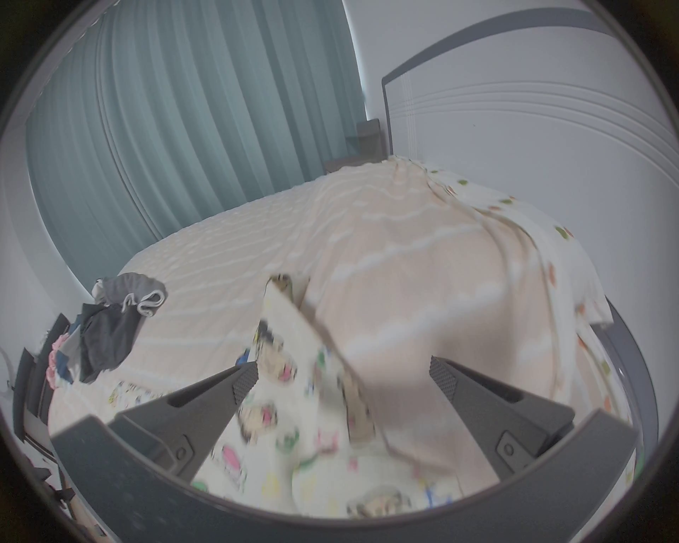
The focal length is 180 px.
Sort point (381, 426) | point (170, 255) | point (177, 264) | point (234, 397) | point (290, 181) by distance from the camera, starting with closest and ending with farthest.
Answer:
point (234, 397), point (381, 426), point (177, 264), point (170, 255), point (290, 181)

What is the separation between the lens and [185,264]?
522 mm

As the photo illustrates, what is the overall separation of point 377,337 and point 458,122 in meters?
0.566

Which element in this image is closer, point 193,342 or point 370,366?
point 370,366

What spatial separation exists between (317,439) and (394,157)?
630mm

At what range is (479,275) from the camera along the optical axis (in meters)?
0.130

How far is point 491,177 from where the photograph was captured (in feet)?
1.028

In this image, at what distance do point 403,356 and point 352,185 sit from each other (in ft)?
1.172

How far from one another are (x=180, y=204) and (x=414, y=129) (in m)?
1.487

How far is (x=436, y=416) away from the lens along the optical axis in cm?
9.6

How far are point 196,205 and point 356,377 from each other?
1.479 m

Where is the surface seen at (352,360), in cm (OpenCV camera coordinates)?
(1.1, 7.0, 13.6)

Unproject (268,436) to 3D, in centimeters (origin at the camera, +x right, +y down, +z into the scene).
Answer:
(-6.3, 14.6, 12.3)

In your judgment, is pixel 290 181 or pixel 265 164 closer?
pixel 265 164

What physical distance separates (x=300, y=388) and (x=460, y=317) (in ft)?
0.461

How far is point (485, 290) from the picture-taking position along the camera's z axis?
12.2 centimetres

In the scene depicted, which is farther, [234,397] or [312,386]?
[312,386]

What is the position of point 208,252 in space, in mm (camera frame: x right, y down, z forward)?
(-443, -65, 539)

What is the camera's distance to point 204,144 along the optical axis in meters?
0.840

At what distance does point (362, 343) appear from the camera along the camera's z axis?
0.140m

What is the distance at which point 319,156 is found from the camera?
1.152 meters

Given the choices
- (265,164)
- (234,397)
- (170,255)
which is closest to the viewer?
(234,397)

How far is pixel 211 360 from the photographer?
224 millimetres
